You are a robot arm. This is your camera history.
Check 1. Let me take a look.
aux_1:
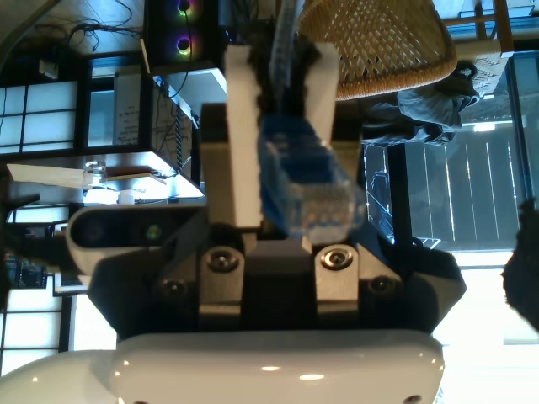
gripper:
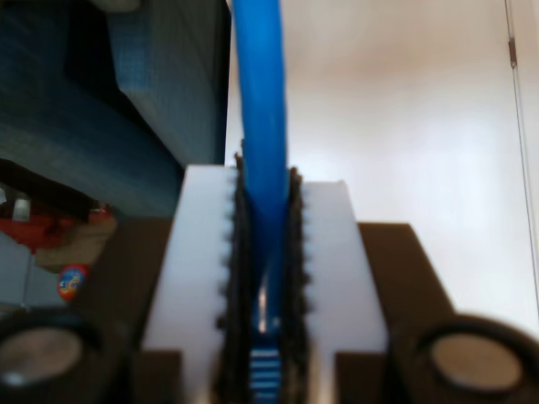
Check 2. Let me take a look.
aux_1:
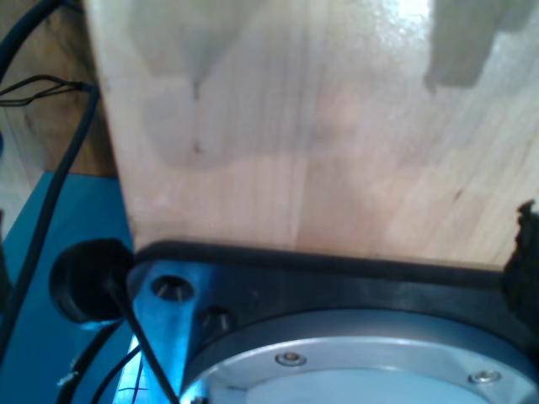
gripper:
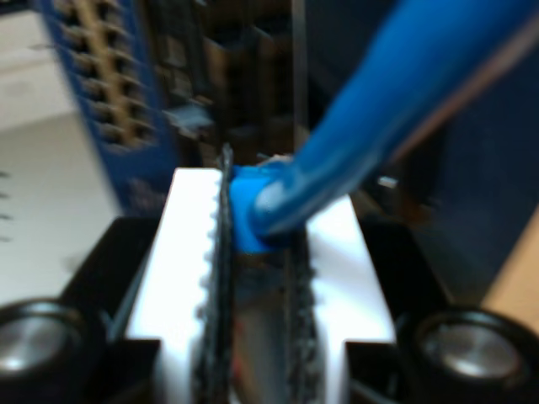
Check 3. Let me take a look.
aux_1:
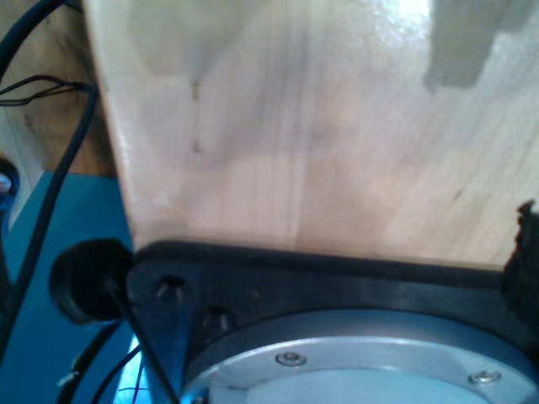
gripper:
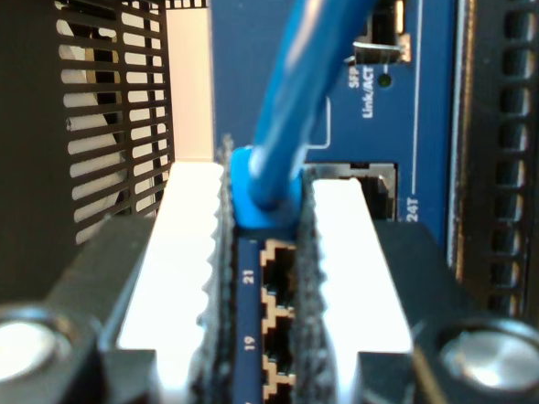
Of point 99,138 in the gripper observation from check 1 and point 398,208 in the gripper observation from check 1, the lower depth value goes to point 99,138 in the gripper observation from check 1.
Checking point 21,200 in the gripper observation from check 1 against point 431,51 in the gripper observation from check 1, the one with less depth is point 431,51 in the gripper observation from check 1.
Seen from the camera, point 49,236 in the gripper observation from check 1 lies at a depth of 3.37 m.
